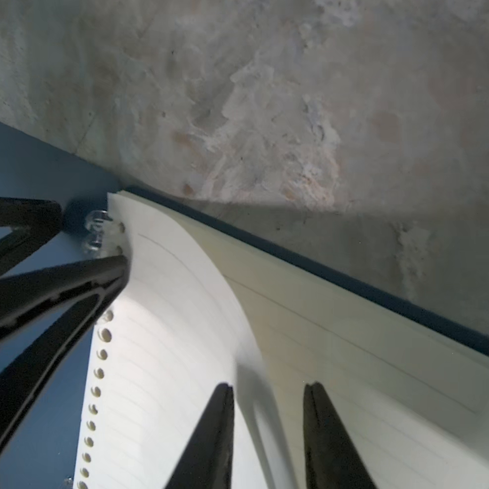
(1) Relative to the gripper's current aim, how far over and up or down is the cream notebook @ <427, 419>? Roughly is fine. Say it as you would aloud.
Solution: five centimetres right, one centimetre down
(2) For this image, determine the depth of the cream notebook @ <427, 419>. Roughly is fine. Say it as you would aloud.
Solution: eleven centimetres
